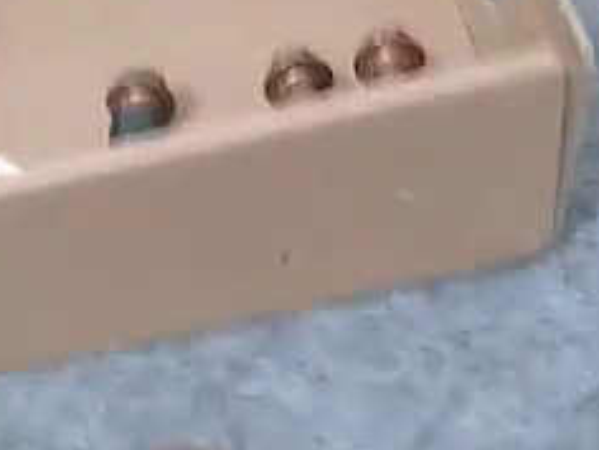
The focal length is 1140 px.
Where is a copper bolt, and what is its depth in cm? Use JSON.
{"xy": [392, 52], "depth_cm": 33.0}
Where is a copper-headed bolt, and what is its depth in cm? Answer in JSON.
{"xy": [138, 97], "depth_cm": 33.7}
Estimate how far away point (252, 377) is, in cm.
29.7
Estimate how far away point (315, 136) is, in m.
0.25
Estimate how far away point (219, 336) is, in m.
0.31
